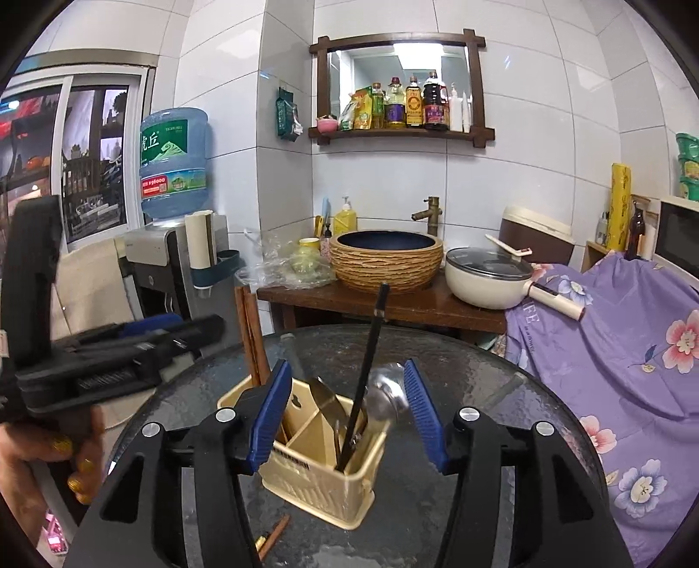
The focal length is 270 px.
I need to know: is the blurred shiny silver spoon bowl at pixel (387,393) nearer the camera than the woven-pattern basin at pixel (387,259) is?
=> yes
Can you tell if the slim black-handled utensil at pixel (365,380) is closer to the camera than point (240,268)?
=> yes
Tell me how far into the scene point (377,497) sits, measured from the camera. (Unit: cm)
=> It's 25.4 centimetres away.
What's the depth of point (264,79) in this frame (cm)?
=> Point (264,79) sits about 66.9 centimetres away.
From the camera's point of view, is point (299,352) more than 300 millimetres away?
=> yes
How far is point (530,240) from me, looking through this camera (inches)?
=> It's roughly 28.4 inches from the lens.
